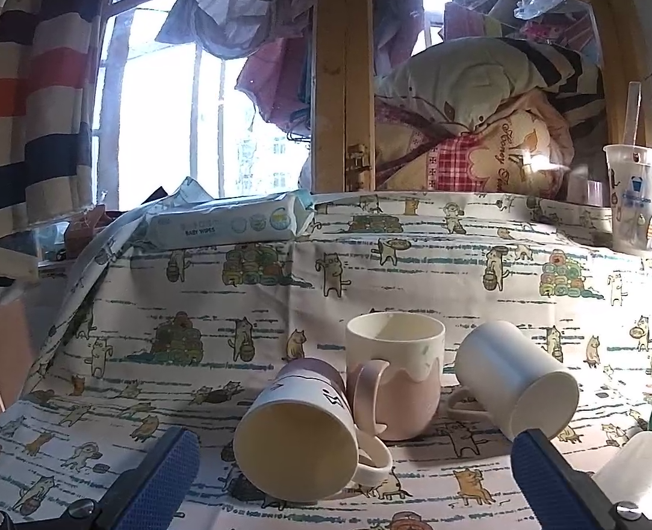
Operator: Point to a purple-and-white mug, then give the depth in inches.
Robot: 298,441, 8 inches
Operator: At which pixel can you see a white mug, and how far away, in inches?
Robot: 518,386, 9 inches
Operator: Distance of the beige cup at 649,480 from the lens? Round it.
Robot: 4 inches.
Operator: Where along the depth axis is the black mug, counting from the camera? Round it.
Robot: Not found.
